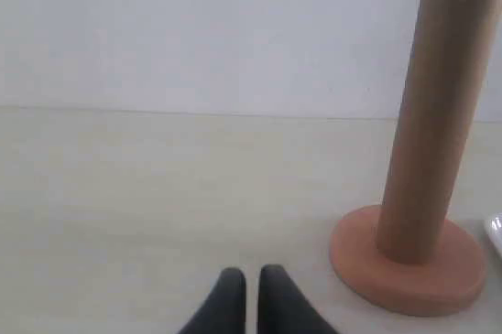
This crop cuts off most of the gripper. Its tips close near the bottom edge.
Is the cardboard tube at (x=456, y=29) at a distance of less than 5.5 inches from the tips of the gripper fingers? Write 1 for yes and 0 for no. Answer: 0
